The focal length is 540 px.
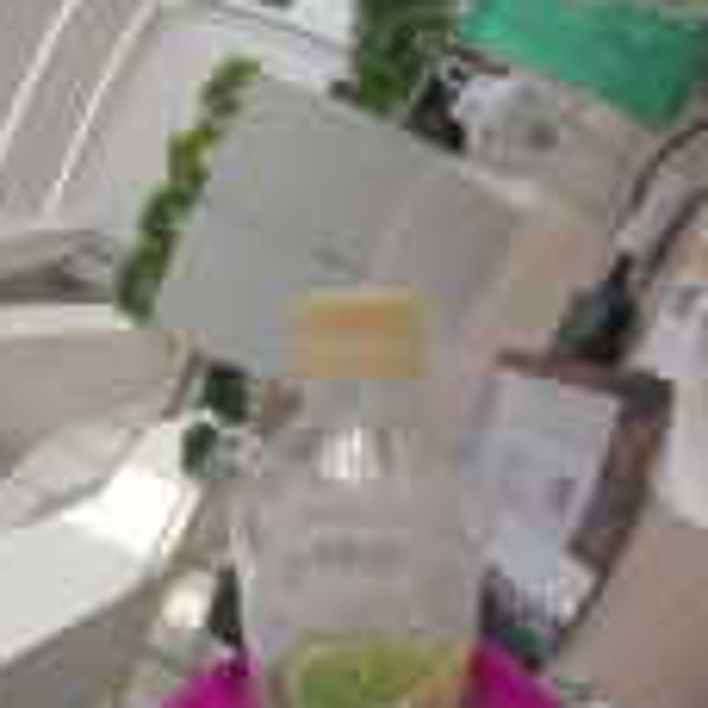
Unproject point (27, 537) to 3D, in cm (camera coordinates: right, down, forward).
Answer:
(-255.2, 133.4, 349.1)

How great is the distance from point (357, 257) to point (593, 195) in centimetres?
242.6

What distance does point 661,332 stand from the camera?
1.248ft

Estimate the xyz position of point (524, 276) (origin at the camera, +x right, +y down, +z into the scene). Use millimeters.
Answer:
(231, -110, 713)

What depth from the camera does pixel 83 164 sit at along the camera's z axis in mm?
7512

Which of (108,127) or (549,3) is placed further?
(108,127)

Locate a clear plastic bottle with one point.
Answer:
(357, 574)

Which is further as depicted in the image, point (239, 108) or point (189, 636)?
point (189, 636)

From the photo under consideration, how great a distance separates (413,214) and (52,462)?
5.374 meters

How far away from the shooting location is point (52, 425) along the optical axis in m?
5.533

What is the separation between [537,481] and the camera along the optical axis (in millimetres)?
421

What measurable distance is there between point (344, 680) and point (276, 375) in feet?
9.831

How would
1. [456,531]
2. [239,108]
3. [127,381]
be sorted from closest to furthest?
[456,531] < [239,108] < [127,381]

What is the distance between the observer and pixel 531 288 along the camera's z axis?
67.8 cm

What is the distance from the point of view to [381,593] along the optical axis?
0.095 metres

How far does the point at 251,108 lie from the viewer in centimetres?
267.3

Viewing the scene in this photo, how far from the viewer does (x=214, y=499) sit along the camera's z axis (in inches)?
199.59

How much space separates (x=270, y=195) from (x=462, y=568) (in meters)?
2.885

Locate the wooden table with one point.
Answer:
[692, 667]
